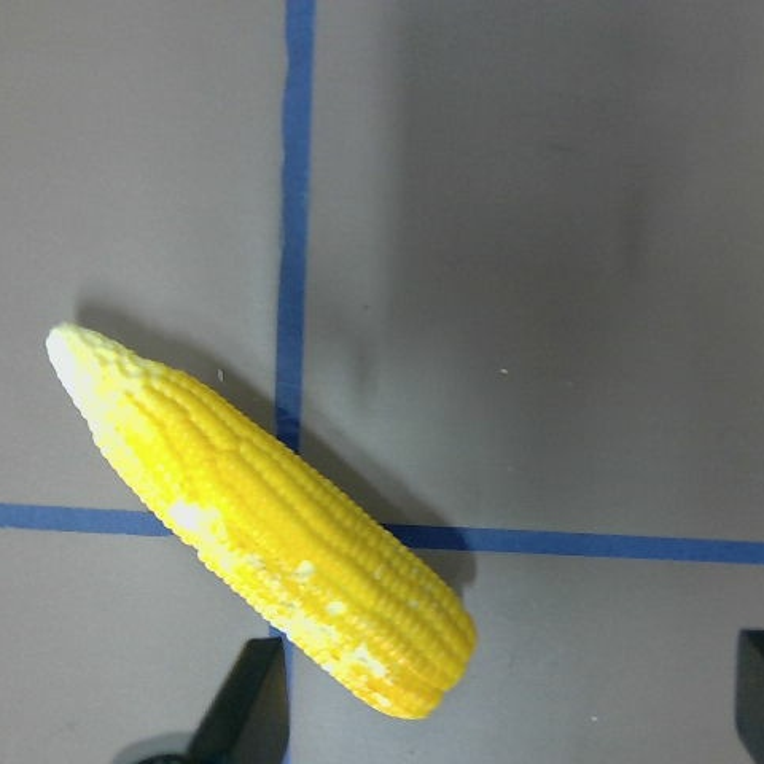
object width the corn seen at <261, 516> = 1.9 in
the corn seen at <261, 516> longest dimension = 7.5 in
